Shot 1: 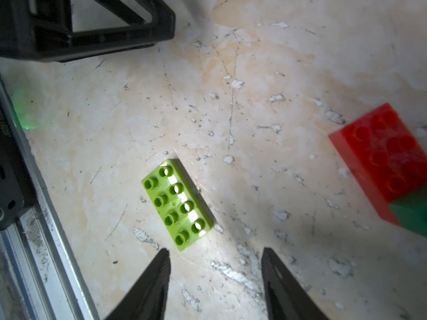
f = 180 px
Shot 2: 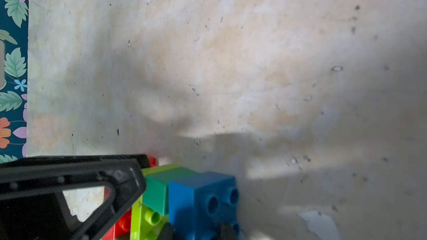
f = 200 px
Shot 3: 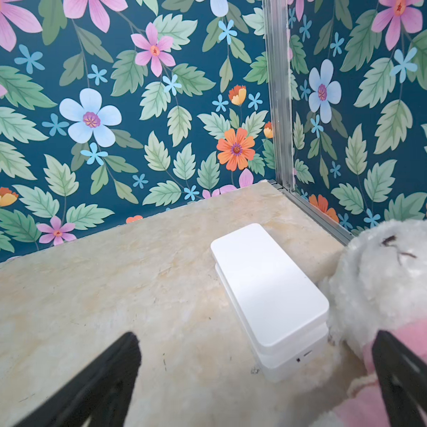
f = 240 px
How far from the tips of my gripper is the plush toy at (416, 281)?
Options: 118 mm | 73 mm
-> 118 mm
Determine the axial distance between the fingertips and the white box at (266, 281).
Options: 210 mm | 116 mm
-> 116 mm
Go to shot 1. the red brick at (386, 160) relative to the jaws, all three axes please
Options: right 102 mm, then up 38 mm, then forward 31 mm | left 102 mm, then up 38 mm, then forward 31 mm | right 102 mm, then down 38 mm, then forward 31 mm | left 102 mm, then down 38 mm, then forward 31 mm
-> right 102 mm, then up 38 mm, then forward 31 mm
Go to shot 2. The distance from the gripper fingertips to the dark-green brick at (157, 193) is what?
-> 25 mm.
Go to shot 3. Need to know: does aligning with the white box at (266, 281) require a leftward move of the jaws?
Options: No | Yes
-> No
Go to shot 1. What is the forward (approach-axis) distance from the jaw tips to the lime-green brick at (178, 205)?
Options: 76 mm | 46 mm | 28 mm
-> 46 mm
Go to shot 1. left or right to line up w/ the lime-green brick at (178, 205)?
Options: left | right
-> left
